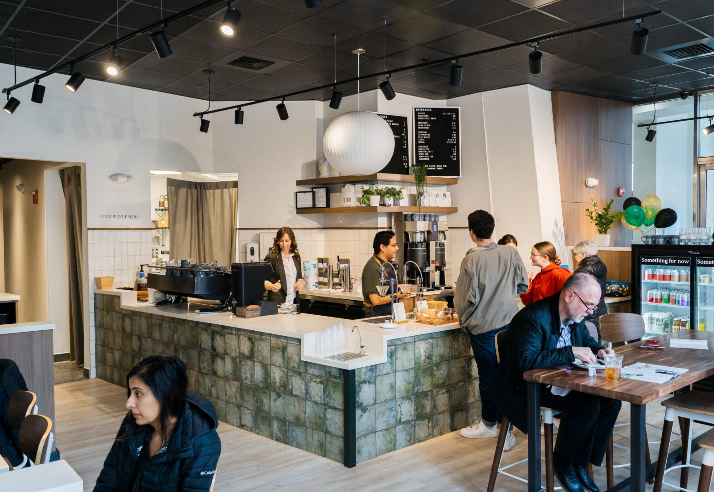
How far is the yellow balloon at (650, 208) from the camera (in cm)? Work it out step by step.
Endpoints: (651, 194), (651, 218)
True span ~ 29.0 cm
Span in pixels = 218 - 194 = 24 px
Focal length ~ 590 px
Distance from the camera = focal length * true span / span in pixels = 590 * 29.0 / 24 = 712.9 cm
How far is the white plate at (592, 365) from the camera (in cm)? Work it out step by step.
Endpoints: (572, 363), (604, 365)
True span ~ 16.6 cm
Span in pixels = sqrt((604 - 572)**2 + (365 - 363)**2) = 32 px
Distance from the camera = focal length * true span / span in pixels = 590 * 16.6 / 32 = 306.1 cm
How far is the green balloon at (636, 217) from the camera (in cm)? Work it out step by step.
Endpoints: (635, 205), (635, 226)
True span ~ 25.4 cm
Span in pixels = 226 - 205 = 21 px
Distance from the camera = focal length * true span / span in pixels = 590 * 25.4 / 21 = 713.6 cm
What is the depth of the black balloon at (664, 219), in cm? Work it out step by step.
Endpoints: (655, 218), (677, 218)
True span ~ 26.3 cm
Span in pixels = 677 - 655 = 22 px
Distance from the camera = focal length * true span / span in pixels = 590 * 26.3 / 22 = 705.3 cm
